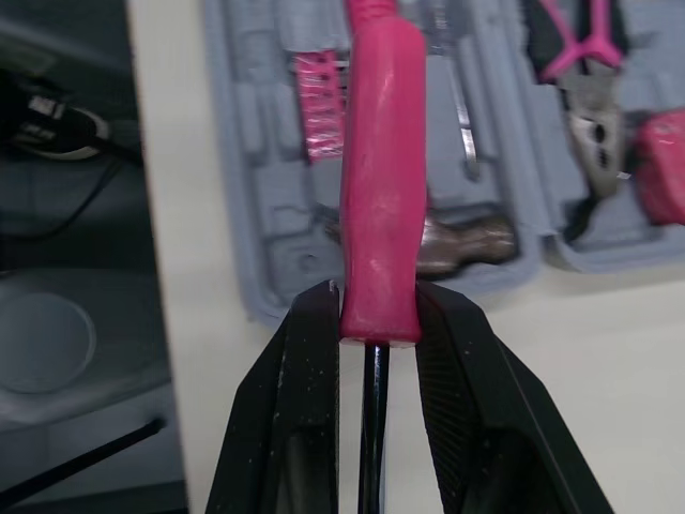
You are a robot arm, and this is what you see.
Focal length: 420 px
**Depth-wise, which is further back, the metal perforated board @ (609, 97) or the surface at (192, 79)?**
metal perforated board not visible

**Let me know the depth of the screwdriver @ (380, 161). A rough figure will do. Write numbers in words.**
ten centimetres

